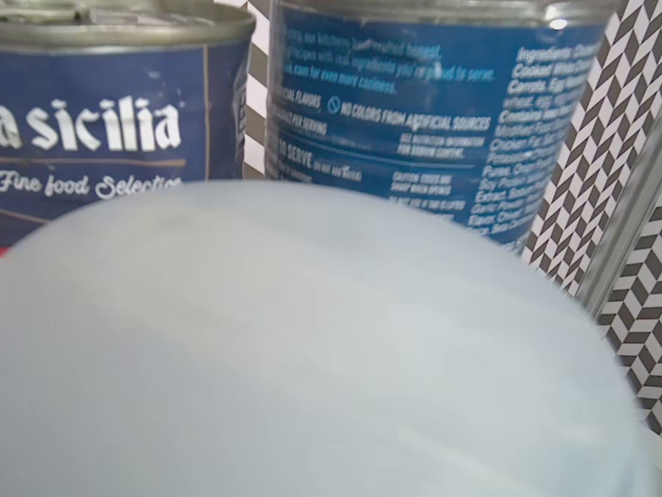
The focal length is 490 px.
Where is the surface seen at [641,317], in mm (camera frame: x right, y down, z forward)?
(445, 101, 803)

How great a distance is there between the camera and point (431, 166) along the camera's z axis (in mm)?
123

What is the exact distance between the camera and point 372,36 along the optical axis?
0.12 m

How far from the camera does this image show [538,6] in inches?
4.55

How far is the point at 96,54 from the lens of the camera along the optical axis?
0.08 meters

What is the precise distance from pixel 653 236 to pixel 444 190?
773 millimetres

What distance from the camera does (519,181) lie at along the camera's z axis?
5.20 inches

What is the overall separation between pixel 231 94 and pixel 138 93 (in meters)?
0.02

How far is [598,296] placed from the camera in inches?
32.17

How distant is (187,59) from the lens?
93mm

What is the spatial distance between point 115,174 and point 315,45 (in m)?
0.06

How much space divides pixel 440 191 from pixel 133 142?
0.07m

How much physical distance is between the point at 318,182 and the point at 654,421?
34.12 inches

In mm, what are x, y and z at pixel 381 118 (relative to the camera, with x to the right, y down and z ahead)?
(10, -26, 120)

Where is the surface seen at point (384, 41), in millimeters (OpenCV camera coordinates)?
(10, -39, 115)

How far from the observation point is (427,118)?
4.66 inches

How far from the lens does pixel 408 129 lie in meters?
0.12
